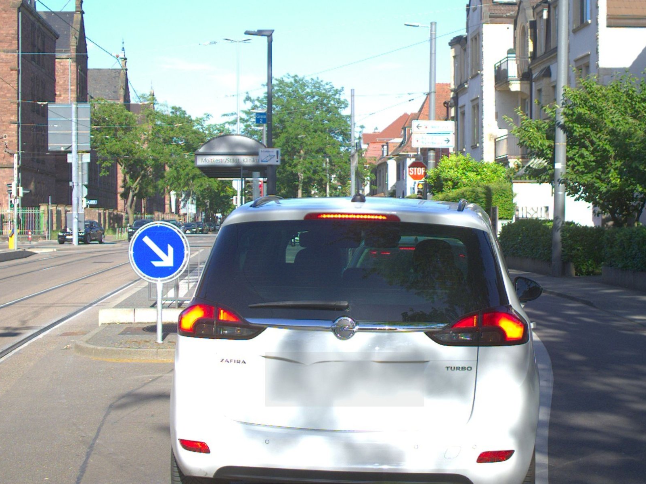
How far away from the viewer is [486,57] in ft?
229

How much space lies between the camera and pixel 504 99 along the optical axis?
66.7 meters

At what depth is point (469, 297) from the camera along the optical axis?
247 inches

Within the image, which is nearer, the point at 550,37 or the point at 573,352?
the point at 573,352

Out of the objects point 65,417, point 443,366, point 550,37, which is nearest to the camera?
point 443,366

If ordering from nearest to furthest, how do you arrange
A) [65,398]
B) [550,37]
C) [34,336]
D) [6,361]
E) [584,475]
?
[584,475]
[65,398]
[6,361]
[34,336]
[550,37]

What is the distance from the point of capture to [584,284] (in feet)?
100

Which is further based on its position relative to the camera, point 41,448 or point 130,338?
point 130,338

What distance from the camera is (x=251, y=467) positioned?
246 inches

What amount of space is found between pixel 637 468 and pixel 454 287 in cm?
327

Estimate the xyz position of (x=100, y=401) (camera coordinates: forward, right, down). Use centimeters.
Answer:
(1147, -184, 131)

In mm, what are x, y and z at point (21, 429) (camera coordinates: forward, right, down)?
(10071, -2190, 1354)

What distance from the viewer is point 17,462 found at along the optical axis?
8.65m

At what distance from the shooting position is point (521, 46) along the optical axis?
66.7 meters

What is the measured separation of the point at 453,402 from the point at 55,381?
24.2 ft

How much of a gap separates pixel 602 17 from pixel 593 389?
39.8 meters

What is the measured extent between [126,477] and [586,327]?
13.0 metres

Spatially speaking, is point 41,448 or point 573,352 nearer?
point 41,448

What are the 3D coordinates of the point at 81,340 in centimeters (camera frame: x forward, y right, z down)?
(1683, -293, 119)

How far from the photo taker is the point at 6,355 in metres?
15.4

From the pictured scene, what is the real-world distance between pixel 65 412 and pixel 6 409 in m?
0.51

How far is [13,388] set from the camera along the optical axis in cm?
1235

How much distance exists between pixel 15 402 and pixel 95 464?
314 cm
